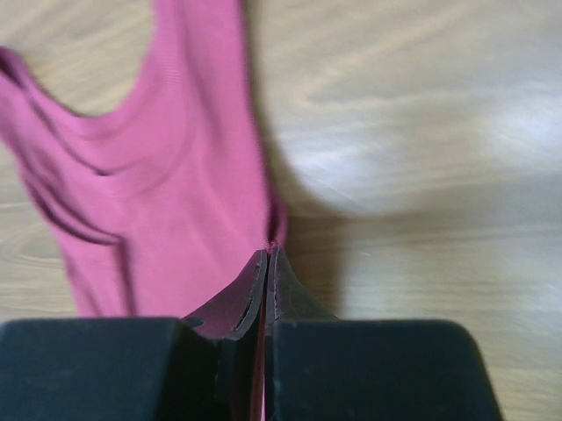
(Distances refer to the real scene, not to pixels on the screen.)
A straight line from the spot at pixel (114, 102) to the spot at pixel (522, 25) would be 25.8 cm long.
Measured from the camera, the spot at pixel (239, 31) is 20.3 cm away.
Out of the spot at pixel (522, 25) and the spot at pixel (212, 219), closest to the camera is the spot at pixel (522, 25).
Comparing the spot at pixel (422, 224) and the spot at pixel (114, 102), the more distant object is the spot at pixel (114, 102).
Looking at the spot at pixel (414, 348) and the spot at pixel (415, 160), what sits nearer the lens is the spot at pixel (414, 348).
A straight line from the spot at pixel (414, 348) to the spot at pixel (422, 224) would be 16.0 cm long.
